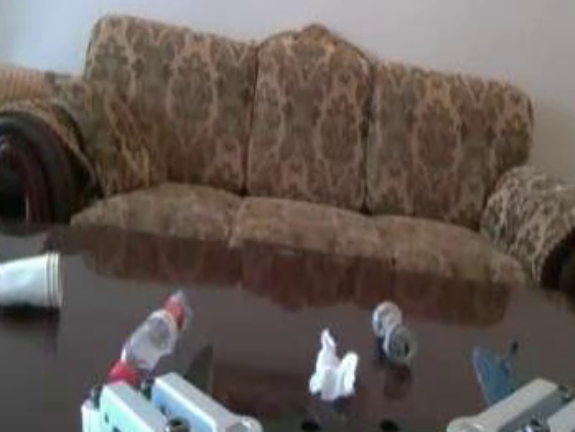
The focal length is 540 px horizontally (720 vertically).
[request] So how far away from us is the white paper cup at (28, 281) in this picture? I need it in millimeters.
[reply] ~975mm
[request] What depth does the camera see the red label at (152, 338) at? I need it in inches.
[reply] ~33.3in
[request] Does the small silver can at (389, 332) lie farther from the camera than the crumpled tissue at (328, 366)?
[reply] Yes
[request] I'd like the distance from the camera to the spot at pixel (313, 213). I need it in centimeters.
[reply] ~220.1cm
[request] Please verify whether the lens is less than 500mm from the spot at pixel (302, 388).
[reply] No
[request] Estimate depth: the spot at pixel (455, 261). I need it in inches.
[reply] ~75.6in
